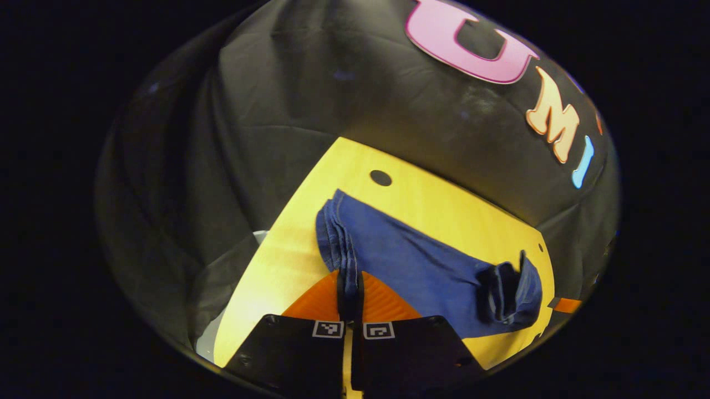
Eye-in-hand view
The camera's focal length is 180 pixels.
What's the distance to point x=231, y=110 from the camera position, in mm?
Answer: About 371 millimetres
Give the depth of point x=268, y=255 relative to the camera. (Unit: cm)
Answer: About 20.6 centimetres
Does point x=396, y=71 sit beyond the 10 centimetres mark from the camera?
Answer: Yes
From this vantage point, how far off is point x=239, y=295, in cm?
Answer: About 15.5 centimetres
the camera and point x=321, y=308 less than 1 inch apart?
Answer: No
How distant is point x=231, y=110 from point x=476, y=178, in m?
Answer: About 0.769 metres
